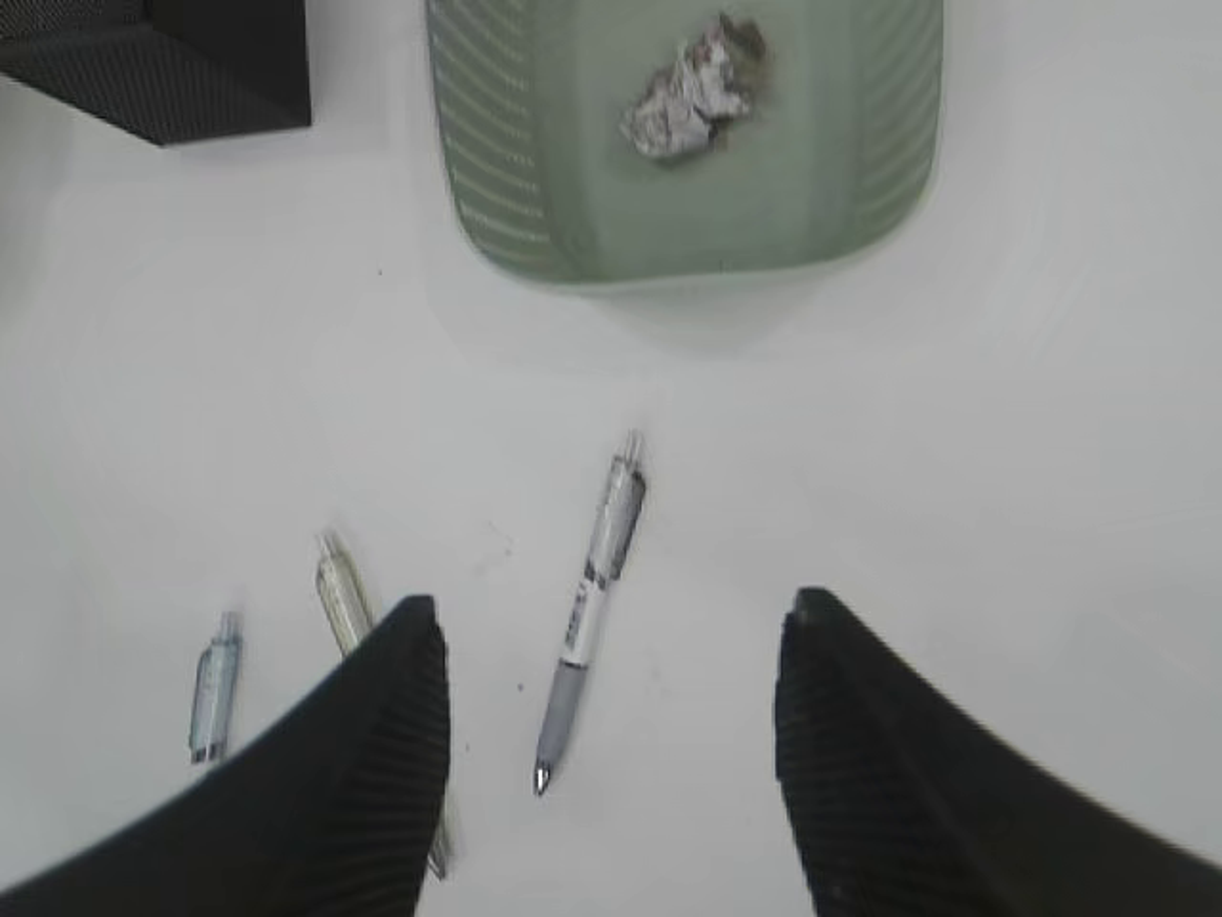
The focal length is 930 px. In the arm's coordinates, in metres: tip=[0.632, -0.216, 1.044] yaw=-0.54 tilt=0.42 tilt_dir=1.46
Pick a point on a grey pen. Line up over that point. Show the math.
Grey pen: at (621, 505)
Spot straight below the gripper: (709, 455)
Error right in the image ~ -0.034 m
Error up in the image ~ -0.019 m
Image right, in the arm's axes = (cos(yaw), sin(yaw)) = (cos(-0.54), sin(-0.54)) = (0.858, -0.514)
Image up, in the arm's axes = (-sin(yaw), cos(yaw)) = (0.514, 0.858)
Move = error right * image right + error up * image up = -0.034 * (0.858, -0.514) + (-0.019) * (0.514, 0.858) = (-0.039, 0.001) m
Goal = tip + move = (0.632, -0.216) + (-0.039, 0.001) = (0.593, -0.215) m
Distance to move = sqrt((-0.039)**2 + 0.001**2) = 0.039 m
Lined up to begin with (within 0.02 m)? 0.039 >= 0.02, so no
